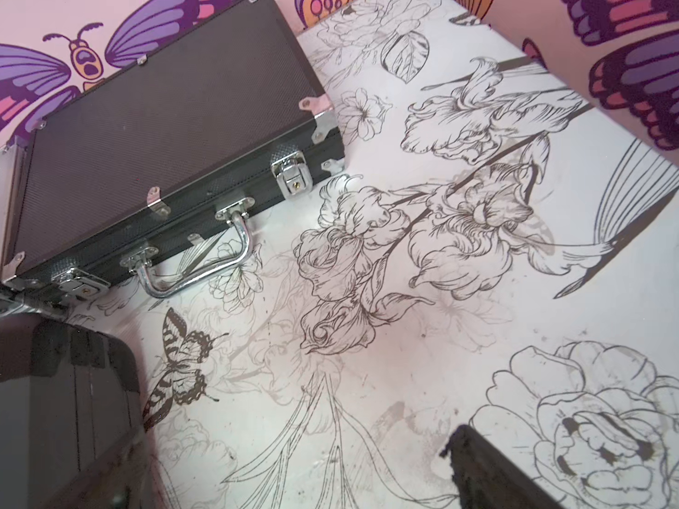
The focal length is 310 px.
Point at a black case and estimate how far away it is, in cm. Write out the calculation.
Location: (187, 126)
Opposite edges: (7, 240), (314, 72)
Apparent size = sqrt((314 - 7)^2 + (240 - 72)^2) = 350 px
Physical size ≈ 29.7 cm
Depth = focal length * physical size / apparent size = 310 * 29.7 / 350 = 26.3 cm
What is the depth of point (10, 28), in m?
0.312
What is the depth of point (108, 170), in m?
0.272
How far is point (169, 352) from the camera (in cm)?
25.3
